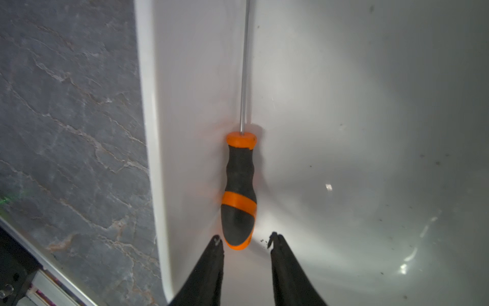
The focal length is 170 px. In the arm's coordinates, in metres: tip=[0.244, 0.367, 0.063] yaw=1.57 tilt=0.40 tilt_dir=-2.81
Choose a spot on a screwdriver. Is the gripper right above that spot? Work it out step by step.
Screwdriver: pixel (238, 206)
Where the gripper would land: (251, 223)
Error right in the image ≈ -0.008 m
Error up in the image ≈ 0.012 m
Image right, in the arm's axes = (cos(yaw), sin(yaw)) = (cos(1.57), sin(1.57)) = (0.001, 1.000)
Image up, in the arm's axes = (-sin(yaw), cos(yaw)) = (-1.000, 0.001)
Move = error right * image right + error up * image up = -0.008 * (0.001, 1.000) + 0.012 * (-1.000, 0.001) = (-0.012, -0.008) m
Target = tip + move = (0.244, 0.367) + (-0.012, -0.008) = (0.232, 0.359) m
Distance to move = sqrt((-0.012)^2 + (-0.008)^2) = 0.014 m
Lined up (within 0.02 m)? 0.014 < 0.02, so yes
